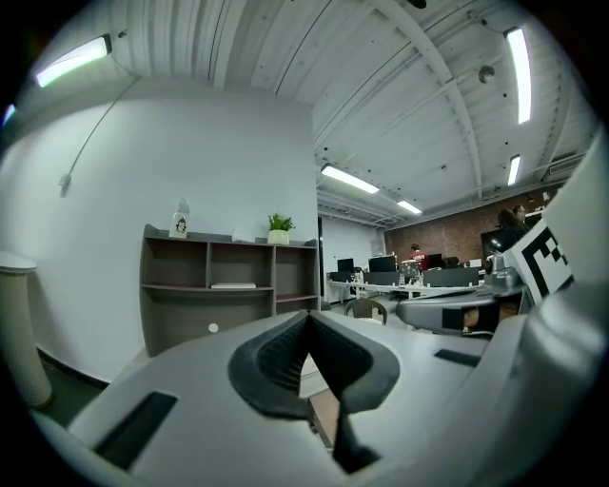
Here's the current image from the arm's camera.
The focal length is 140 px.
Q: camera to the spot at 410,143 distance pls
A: 1.63 meters
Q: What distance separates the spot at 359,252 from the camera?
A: 4.69 meters
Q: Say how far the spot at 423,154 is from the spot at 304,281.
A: 2.80 meters
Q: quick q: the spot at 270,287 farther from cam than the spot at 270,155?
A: no
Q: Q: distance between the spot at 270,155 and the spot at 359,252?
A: 4.43 meters
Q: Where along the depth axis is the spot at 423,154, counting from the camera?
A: 1.79 meters
